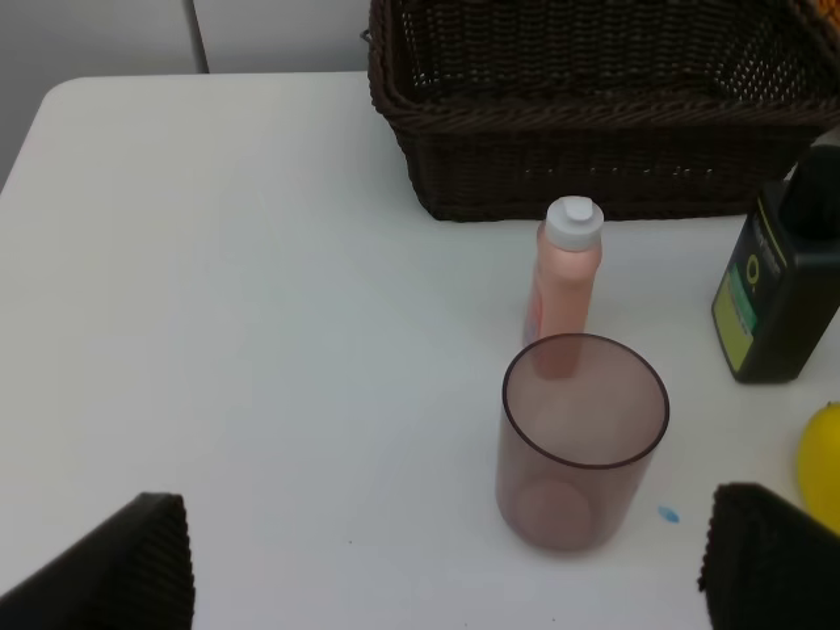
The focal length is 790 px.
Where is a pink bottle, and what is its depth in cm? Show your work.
Location: (568, 280)
Endpoints: (535, 267), (595, 275)
Size in the image = sqrt((595 - 535)**2 + (275 - 267)**2) = 61 px
Physical size ~ 3.1 cm
Depth = focal length * physical size / size in the image = 790 * 3.1 / 61 = 40.1 cm
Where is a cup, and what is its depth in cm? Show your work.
Location: (584, 439)
Endpoints: (498, 437), (655, 448)
Size in the image = sqrt((655 - 498)**2 + (448 - 437)**2) = 157 px
Physical size ~ 6.8 cm
Depth = focal length * physical size / size in the image = 790 * 6.8 / 157 = 34.2 cm
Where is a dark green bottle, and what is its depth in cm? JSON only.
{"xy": [780, 297], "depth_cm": 40.2}
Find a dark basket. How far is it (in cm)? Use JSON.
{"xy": [591, 118], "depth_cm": 47.2}
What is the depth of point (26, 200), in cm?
57.9
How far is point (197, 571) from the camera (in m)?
0.398
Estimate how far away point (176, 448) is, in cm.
44.4
